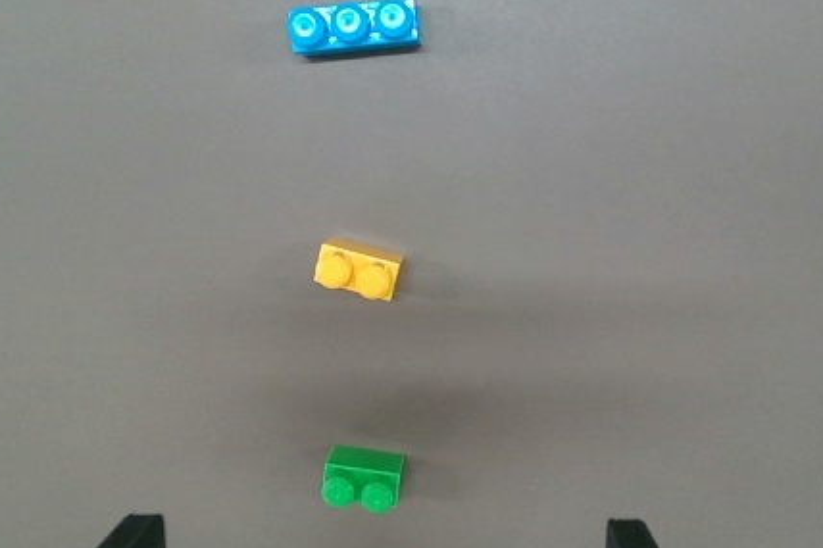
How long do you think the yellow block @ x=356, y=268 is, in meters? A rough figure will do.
My estimate is 0.06 meters.
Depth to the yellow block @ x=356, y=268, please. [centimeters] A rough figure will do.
I'd estimate 57 centimeters.
